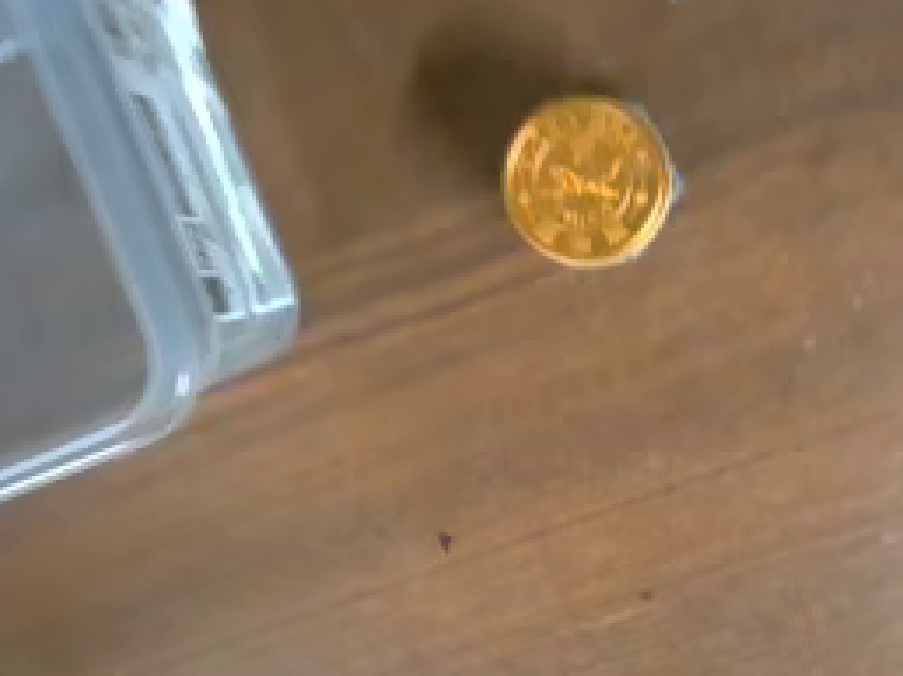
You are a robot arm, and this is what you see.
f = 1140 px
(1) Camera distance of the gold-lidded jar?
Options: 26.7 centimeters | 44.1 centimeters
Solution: 26.7 centimeters
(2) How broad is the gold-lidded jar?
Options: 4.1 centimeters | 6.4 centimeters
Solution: 4.1 centimeters
